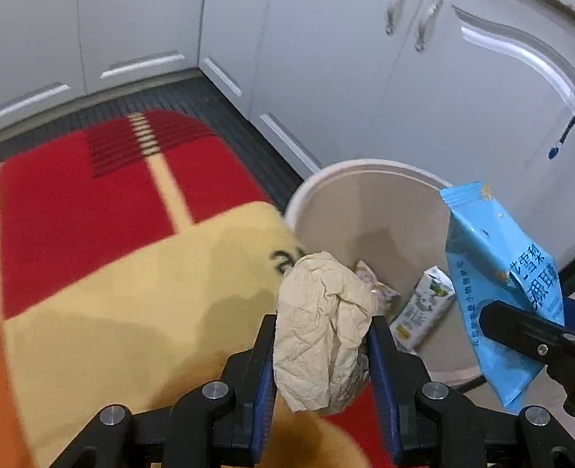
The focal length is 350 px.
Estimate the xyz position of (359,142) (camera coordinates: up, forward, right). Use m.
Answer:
(0.195, 0.704, 0.151)

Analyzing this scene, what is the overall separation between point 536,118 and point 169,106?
1.153 metres

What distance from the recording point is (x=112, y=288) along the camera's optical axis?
17.4cm

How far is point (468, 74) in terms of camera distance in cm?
43.8

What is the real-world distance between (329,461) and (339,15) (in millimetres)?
730

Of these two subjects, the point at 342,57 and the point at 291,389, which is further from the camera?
the point at 342,57

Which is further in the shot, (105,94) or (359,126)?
(105,94)

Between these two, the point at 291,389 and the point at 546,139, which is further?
the point at 546,139

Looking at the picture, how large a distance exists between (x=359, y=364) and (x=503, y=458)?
57 mm

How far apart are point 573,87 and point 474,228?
1.274ft

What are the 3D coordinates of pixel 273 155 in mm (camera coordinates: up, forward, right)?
(238, 1040, -46)

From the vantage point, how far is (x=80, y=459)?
0.051 meters

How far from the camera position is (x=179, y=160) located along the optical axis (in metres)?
0.244

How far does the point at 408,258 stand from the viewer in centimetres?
48.3

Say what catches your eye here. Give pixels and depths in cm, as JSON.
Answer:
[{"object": "loose ball", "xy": [323, 327], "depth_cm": 10.2}, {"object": "round beige plastic waste bin", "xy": [329, 209], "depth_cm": 40.5}]

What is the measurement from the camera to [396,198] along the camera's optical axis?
1.399 ft

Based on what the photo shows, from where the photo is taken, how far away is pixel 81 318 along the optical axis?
0.160 m

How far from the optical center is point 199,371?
15.6cm
